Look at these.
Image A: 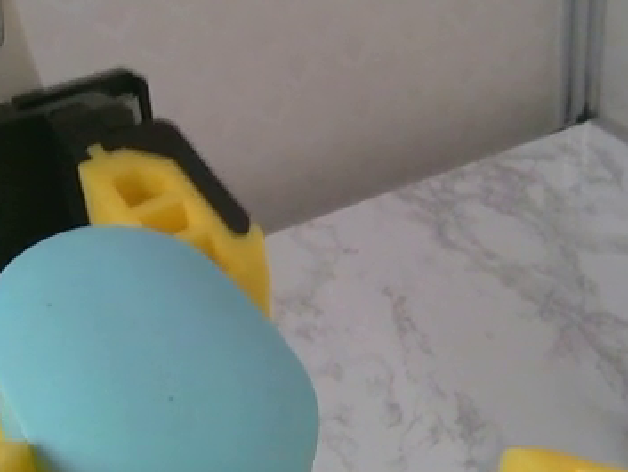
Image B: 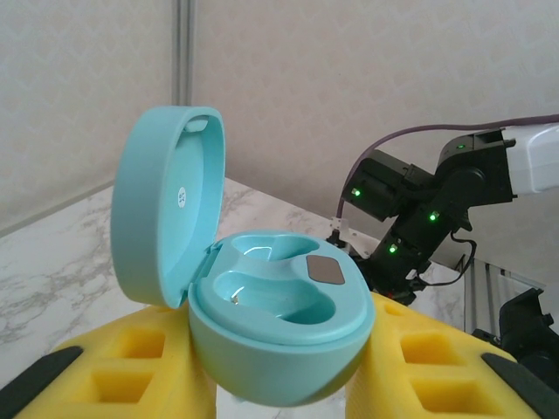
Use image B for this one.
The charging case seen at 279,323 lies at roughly two inches from the camera.
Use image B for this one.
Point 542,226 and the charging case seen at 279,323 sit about thirty inches from each other.
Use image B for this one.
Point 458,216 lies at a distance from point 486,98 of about fourteen inches.
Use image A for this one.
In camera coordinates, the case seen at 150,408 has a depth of four inches.
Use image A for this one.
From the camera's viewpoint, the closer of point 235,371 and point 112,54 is point 235,371.
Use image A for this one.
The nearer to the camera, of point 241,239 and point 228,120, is point 241,239.
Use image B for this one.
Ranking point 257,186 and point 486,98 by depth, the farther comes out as point 257,186.
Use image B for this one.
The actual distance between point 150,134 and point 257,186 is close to thirty-two inches.
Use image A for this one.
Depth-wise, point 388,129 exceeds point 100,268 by twenty-nine inches.
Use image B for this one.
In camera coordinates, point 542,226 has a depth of twenty-five inches.
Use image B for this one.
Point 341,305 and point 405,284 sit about fifteen inches from each other.
